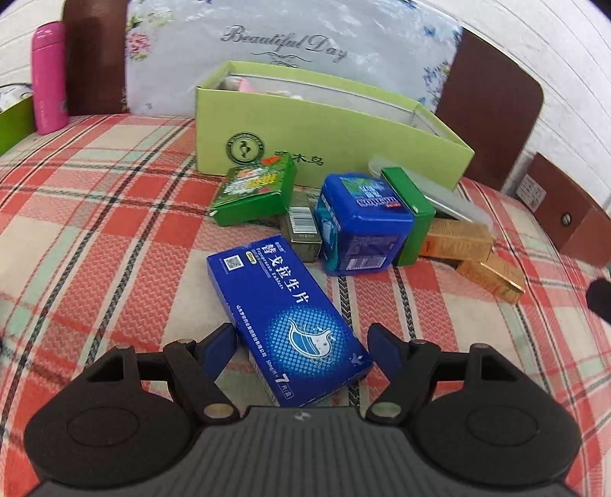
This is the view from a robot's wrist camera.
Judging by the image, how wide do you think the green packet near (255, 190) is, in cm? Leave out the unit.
6.5
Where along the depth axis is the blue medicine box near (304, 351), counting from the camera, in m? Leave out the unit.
0.135
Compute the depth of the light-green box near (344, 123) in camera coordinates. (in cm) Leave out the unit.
22.9
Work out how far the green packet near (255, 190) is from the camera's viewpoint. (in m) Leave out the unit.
0.202
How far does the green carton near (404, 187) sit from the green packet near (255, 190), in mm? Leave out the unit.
114
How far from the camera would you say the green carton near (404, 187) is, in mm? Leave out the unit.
206
